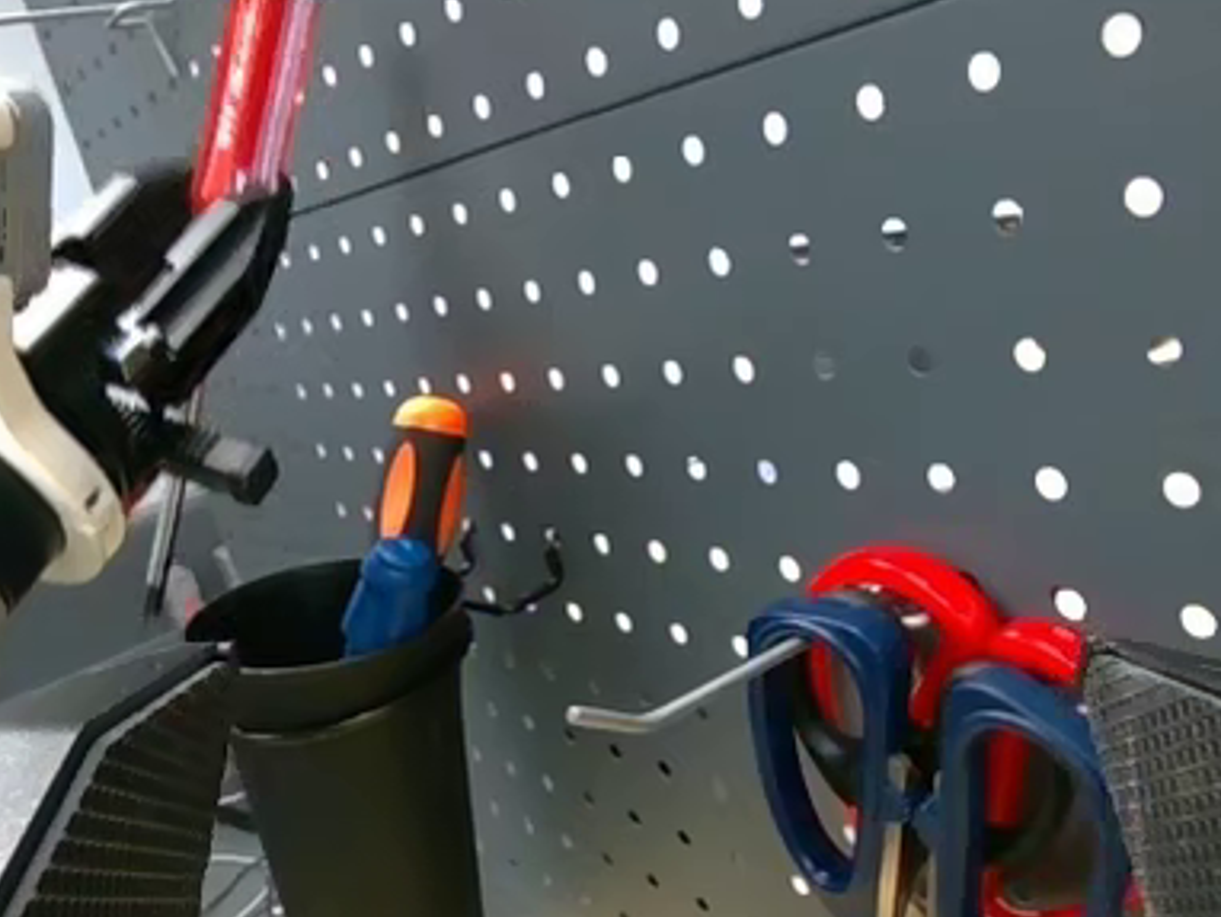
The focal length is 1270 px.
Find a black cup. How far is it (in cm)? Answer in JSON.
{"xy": [346, 742], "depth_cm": 31.8}
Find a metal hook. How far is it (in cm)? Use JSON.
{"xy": [768, 659], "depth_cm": 23.4}
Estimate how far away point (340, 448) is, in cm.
44.9
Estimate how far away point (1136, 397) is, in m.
0.203
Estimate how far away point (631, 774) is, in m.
0.381
